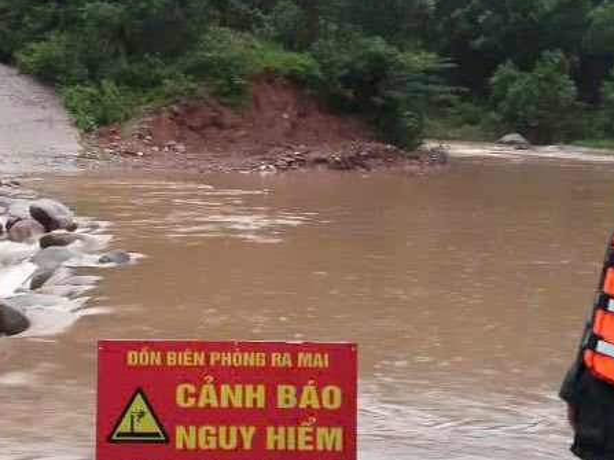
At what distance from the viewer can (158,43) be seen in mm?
36565

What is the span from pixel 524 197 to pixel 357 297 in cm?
1359

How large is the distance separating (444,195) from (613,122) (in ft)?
98.9

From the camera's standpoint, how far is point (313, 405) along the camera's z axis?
470 centimetres

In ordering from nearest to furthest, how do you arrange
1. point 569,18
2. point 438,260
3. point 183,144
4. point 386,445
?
point 386,445
point 438,260
point 183,144
point 569,18

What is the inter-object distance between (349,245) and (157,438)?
1292 cm

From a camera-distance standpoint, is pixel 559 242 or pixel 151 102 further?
pixel 151 102

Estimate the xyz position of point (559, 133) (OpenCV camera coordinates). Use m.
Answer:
(9.73, -3.67, 54.73)

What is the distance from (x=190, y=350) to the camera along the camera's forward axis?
181 inches

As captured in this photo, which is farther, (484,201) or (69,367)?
(484,201)

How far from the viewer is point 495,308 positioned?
42.0ft

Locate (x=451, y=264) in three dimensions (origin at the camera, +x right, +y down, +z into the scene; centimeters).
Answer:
(164, 40, 1594)

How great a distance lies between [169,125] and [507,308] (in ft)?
71.1

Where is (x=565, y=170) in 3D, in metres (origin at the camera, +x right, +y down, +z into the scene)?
(6.40, -1.44, 35.14)

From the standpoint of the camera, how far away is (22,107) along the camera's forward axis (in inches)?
1297

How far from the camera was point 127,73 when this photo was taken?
115 feet

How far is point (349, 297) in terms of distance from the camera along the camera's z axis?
13.3 meters

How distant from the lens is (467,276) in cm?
1489

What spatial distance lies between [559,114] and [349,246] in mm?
38896

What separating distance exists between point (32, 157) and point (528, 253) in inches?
544

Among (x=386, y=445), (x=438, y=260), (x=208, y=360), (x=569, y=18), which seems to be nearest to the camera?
(x=208, y=360)

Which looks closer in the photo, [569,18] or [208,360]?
[208,360]

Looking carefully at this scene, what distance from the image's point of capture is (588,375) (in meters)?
3.91
